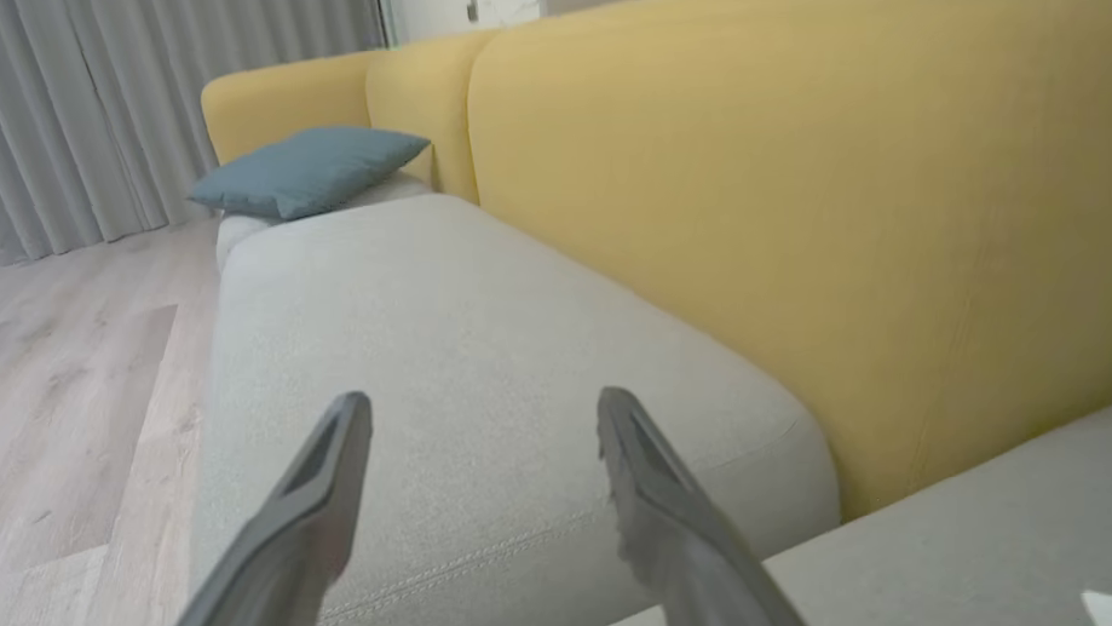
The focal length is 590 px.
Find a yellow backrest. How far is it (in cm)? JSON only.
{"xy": [874, 154], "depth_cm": 45.5}
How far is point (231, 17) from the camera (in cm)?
290.8
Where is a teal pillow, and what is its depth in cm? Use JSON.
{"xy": [299, 176], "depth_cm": 137.3}
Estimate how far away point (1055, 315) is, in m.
0.446
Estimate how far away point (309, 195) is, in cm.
133.9
